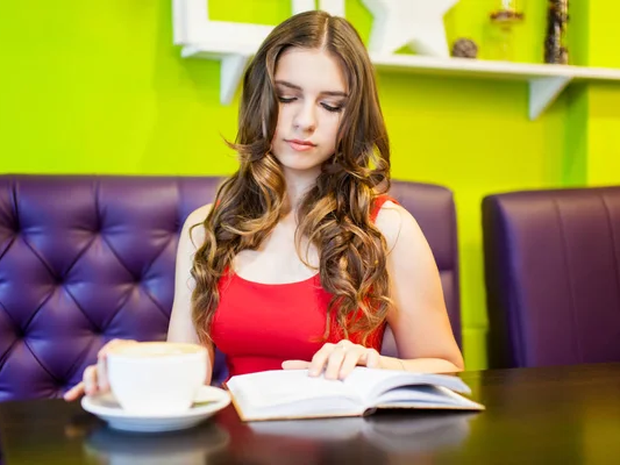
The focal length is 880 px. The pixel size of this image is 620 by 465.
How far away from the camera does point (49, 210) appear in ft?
6.59

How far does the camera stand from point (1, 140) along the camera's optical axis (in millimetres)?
2194

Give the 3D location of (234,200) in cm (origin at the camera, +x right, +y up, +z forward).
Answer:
(-16, 7, 184)

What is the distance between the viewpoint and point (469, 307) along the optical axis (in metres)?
2.77

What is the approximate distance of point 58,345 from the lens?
79.3 inches

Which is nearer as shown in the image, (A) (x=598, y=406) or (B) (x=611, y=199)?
(A) (x=598, y=406)

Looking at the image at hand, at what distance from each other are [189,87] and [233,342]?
920mm

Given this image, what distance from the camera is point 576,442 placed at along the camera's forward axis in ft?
3.19

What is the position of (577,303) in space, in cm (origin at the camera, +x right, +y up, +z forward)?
(70, -19, 233)

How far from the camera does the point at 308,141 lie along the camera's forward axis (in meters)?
1.66

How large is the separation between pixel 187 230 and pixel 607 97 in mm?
1664

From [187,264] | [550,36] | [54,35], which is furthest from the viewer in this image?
[550,36]

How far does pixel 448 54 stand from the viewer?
262 centimetres

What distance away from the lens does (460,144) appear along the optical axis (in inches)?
111

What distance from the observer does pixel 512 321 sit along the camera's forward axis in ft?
7.61

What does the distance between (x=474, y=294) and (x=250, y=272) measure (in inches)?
47.3

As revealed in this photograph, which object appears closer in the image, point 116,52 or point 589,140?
point 116,52

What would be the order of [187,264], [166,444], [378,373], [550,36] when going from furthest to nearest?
[550,36]
[187,264]
[378,373]
[166,444]

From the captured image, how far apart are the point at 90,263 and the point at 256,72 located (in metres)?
0.63

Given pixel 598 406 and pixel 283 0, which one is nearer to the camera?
pixel 598 406

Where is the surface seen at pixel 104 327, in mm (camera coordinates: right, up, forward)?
(-483, -222, 2060)

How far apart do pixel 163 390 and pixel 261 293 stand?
29.7 inches

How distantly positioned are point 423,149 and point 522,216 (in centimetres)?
53
